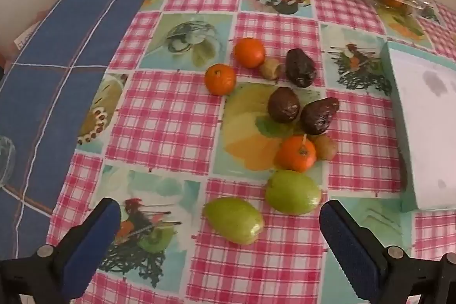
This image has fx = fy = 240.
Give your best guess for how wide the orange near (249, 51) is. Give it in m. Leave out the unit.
0.037
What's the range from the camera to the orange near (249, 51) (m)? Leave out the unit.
0.267
